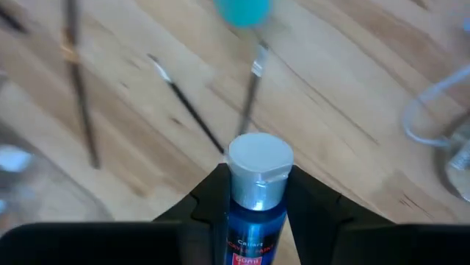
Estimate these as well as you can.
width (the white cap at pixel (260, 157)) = 23 mm
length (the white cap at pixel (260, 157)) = 33 mm
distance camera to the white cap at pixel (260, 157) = 96 mm
